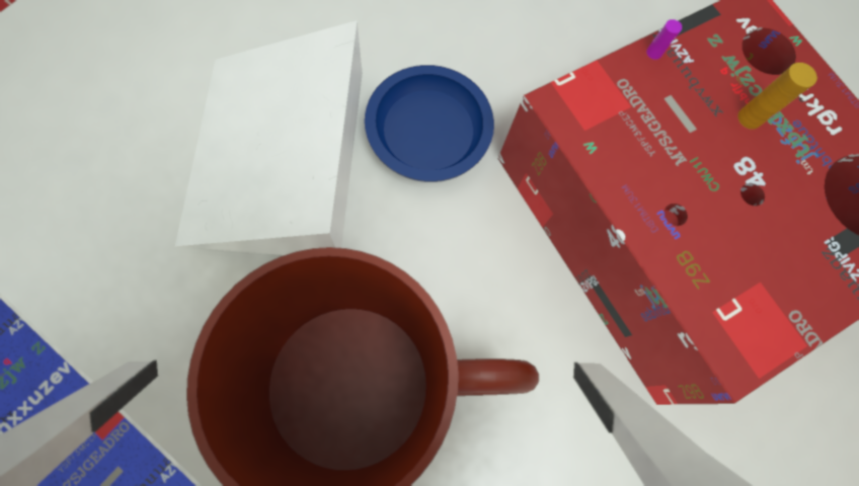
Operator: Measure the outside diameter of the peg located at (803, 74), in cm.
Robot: 1 centimeter.
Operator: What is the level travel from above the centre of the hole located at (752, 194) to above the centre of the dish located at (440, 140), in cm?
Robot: 12 centimeters.
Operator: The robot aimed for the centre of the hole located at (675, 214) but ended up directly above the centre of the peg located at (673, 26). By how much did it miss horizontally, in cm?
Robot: 7 centimeters.
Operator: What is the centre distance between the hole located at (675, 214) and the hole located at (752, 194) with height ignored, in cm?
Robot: 3 centimeters.
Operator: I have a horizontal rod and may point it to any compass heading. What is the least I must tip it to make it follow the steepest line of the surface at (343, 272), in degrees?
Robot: 88 deg.
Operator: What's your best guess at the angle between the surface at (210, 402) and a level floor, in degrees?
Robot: 88 deg.
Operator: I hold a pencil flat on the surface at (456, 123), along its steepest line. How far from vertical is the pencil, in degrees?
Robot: 90 deg.
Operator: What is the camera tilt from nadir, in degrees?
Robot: 17 deg.
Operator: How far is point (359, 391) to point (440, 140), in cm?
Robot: 12 centimeters.
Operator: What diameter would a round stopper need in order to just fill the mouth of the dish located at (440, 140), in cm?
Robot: 5 centimeters.
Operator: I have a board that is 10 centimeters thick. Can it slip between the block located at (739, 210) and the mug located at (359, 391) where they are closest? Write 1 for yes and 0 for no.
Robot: 0
